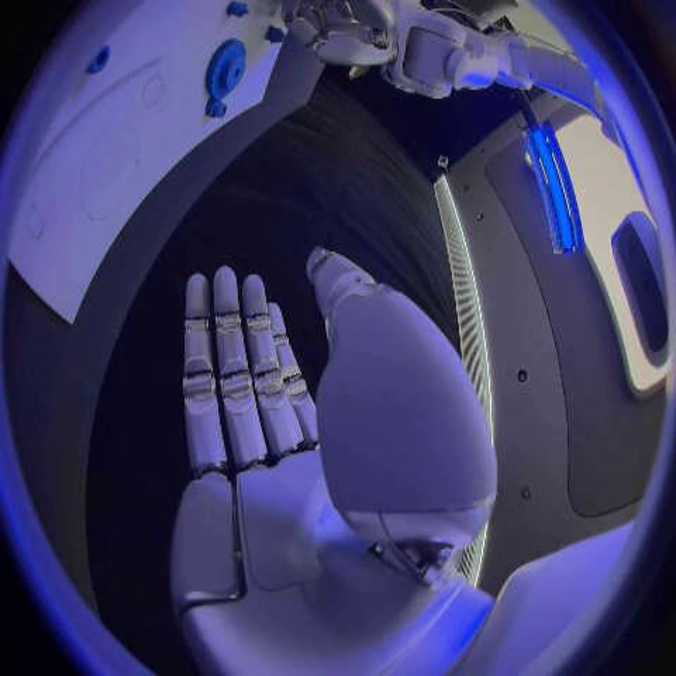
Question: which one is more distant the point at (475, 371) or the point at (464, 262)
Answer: point at (464, 262)

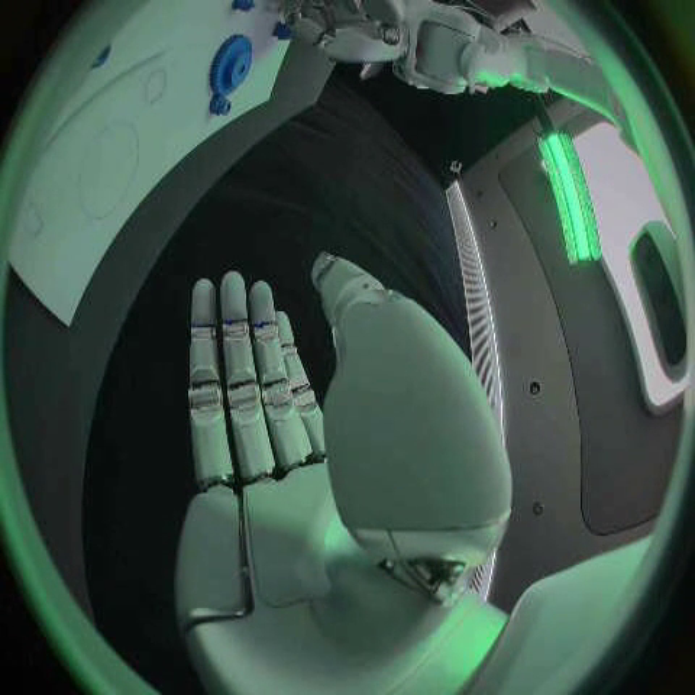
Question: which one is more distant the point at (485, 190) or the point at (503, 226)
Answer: point at (485, 190)

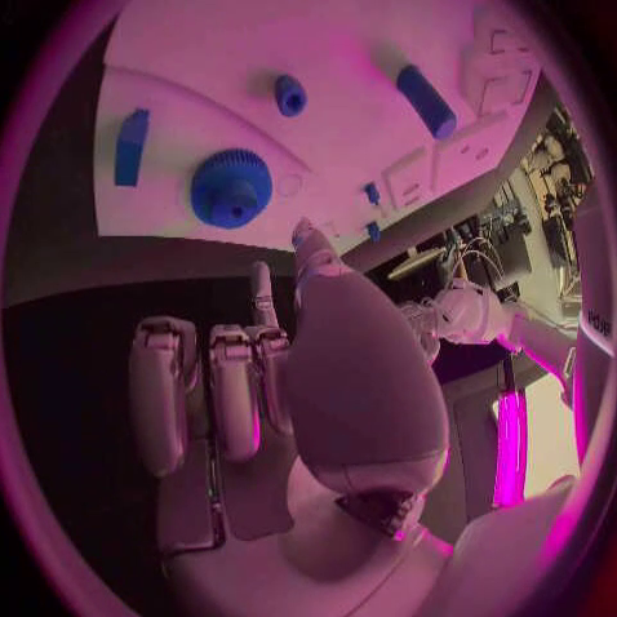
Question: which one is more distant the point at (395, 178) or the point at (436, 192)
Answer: point at (436, 192)

